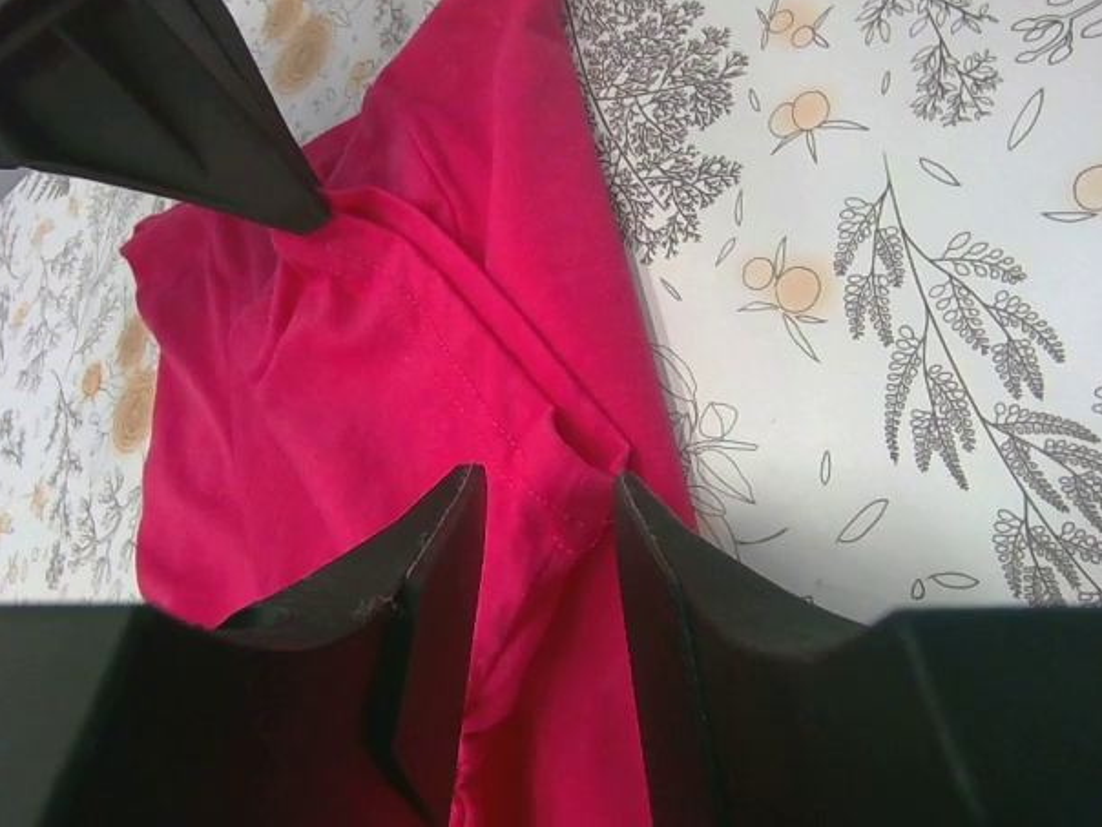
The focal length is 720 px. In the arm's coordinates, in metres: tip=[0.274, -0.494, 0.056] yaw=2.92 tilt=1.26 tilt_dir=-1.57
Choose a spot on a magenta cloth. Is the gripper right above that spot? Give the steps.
Magenta cloth: pixel (458, 324)
Spot straight below the gripper: (578, 492)
Error right in the picture ~ -0.042 m
Error up in the picture ~ 0.052 m
Picture right, in the arm's axes = (cos(yaw), sin(yaw)) = (cos(2.92), sin(2.92)) = (-0.976, 0.220)
Picture up, in the arm's axes = (-sin(yaw), cos(yaw)) = (-0.220, -0.976)
Move = error right * picture right + error up * picture up = -0.042 * (-0.976, 0.220) + 0.052 * (-0.220, -0.976) = (0.030, -0.060) m
New position = tip + move = (0.274, -0.494) + (0.030, -0.060) = (0.304, -0.554) m
Distance to move = sqrt(0.030**2 + (-0.060)**2) = 0.067 m
Lined up (within 0.02 m)? 0.067 >= 0.02, so no
